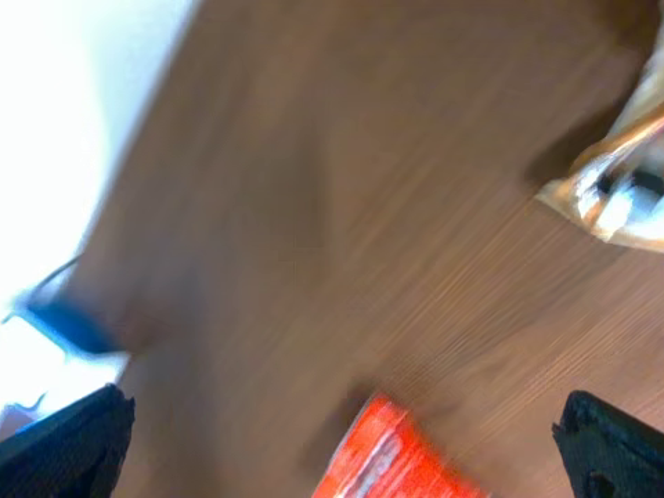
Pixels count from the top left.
The straight-line distance between the gripper tips and the snack bag located at (385, 464) is 261 millimeters.
